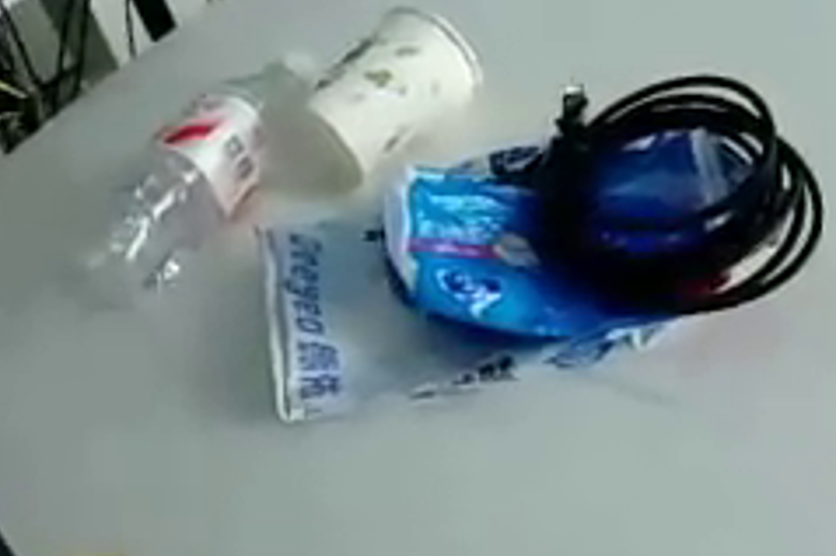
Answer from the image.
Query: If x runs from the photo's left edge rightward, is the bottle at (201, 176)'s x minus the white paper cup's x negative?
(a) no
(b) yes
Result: (b)
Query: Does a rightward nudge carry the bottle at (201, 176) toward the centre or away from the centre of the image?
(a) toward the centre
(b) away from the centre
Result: (a)
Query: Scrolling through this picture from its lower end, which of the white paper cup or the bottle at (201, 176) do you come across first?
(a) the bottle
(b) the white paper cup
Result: (a)
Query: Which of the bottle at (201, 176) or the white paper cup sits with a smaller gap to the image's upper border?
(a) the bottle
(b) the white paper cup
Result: (b)
